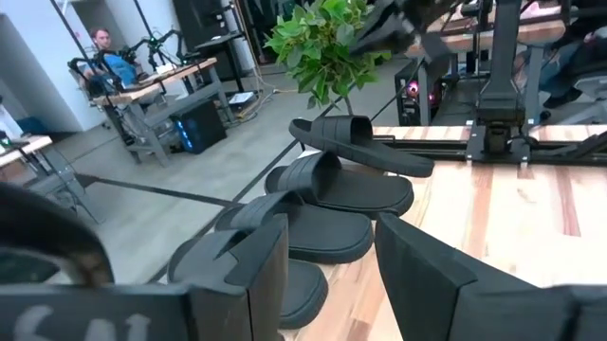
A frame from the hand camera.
Name the horizontal side of the slide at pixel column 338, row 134, as seen in the picture, where the gripper is.
left

quick one: in the image, would the plant go down or up to get to the slide?
down

